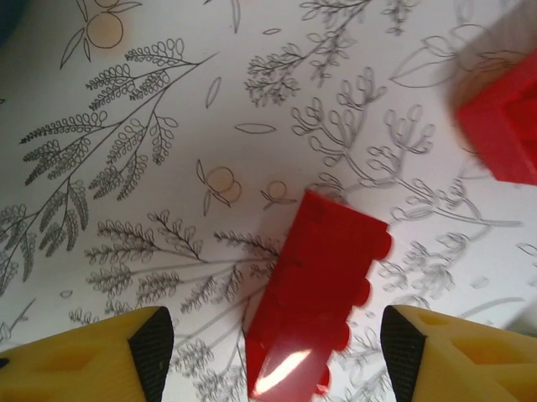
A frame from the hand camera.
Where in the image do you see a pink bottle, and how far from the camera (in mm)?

I can't find the pink bottle in this picture.

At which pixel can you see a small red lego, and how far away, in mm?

(x=318, y=293), 92 mm

